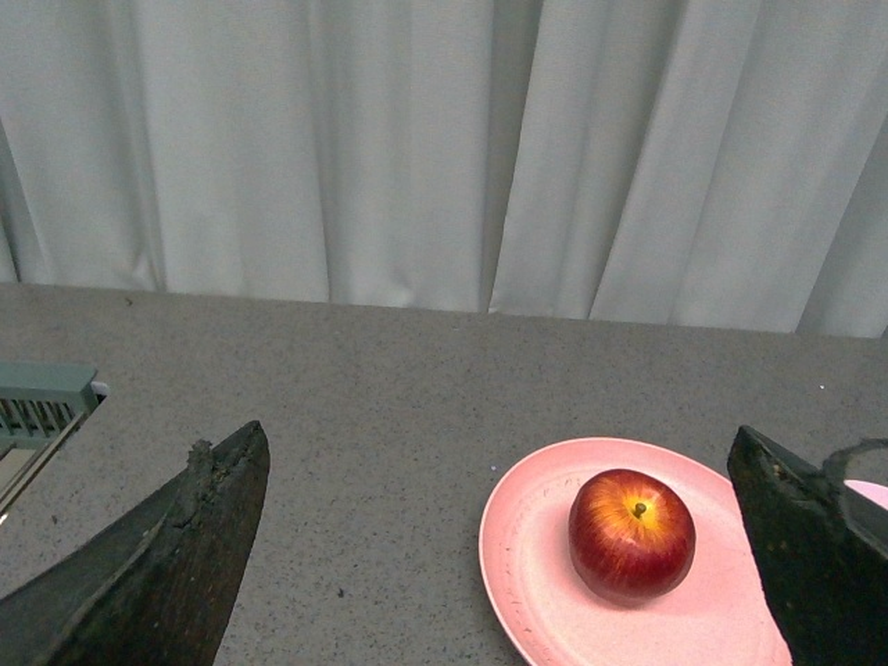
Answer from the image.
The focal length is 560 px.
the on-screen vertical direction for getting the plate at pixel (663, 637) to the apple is up
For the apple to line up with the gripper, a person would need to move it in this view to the left.
